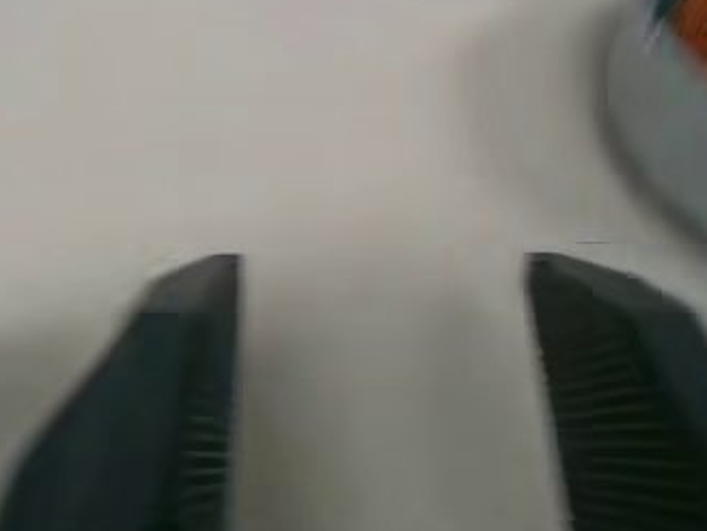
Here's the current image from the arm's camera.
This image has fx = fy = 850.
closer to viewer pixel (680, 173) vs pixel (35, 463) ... Pixel (35, 463).
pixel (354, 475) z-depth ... 3.9 in.
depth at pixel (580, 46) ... 7.3 in.
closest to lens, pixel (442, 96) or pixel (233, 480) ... Pixel (233, 480).
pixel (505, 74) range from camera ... 7.0 in.
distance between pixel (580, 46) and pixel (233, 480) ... 5.1 in.
